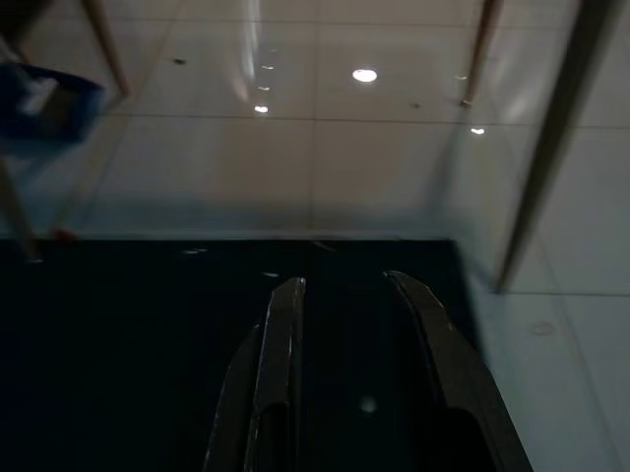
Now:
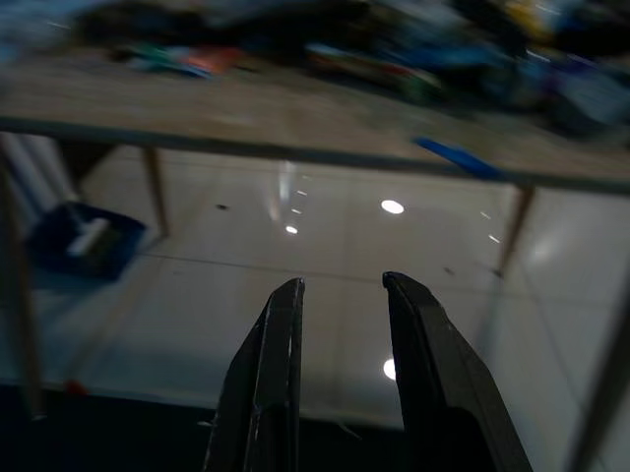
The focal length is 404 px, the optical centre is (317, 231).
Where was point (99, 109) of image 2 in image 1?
out of view
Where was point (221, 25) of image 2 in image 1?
out of view
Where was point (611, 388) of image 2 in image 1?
[551, 155]
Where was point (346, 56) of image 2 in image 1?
out of view
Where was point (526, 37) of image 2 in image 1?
out of view
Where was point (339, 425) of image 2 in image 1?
[316, 242]
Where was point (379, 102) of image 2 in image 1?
out of view
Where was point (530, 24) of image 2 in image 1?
out of view
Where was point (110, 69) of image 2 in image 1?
out of view
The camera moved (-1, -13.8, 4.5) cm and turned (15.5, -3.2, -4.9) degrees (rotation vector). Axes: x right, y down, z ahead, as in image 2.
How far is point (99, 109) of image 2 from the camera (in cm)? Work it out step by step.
In image 1: out of view, so can't triangulate
Depth by eye: about 40.3 cm
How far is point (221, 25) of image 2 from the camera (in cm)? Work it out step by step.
In image 1: out of view, so can't triangulate
Depth by eye: about 52.4 cm
